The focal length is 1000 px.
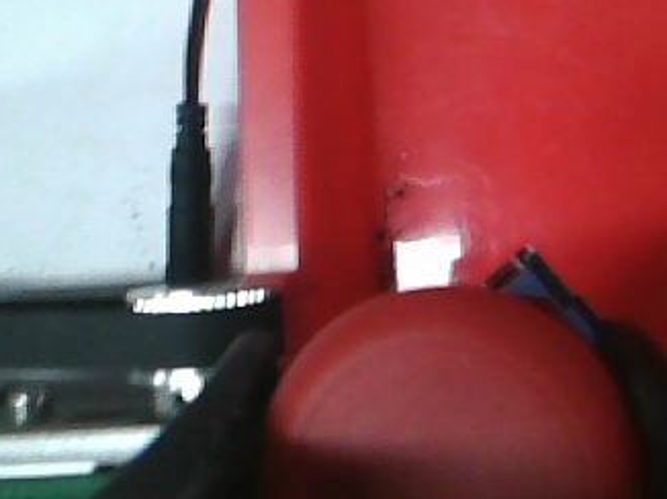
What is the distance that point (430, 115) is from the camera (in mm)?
233

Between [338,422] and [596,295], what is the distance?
5.88 inches

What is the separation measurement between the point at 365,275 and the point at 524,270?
0.118ft

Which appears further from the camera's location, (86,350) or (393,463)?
(86,350)

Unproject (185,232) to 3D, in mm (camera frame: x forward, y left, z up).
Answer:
(230, 33, 4)

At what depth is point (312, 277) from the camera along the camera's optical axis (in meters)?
0.21

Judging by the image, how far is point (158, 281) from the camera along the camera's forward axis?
247mm

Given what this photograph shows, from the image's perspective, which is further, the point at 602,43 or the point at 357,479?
the point at 602,43

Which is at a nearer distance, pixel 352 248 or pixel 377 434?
pixel 377 434

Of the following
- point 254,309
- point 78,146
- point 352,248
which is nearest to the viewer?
point 254,309

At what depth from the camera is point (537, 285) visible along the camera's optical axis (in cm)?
19.6

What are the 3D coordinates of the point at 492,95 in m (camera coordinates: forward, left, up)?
(0.231, -0.037, 0.036)

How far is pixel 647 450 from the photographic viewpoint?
0.297 ft

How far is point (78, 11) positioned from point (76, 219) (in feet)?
0.17

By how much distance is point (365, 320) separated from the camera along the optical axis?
0.09 metres

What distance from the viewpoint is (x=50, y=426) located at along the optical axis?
0.18 meters

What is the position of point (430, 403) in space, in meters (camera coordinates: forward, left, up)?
(0.088, -0.008, -0.013)

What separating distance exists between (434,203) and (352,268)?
0.087 ft

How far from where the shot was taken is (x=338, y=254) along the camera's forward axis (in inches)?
8.51

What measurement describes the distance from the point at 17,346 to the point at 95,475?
0.092 feet

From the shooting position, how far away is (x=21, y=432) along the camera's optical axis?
0.18 meters

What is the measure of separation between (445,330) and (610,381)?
0.65 inches

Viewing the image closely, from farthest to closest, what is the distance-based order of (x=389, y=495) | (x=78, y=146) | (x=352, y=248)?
(x=78, y=146) > (x=352, y=248) > (x=389, y=495)
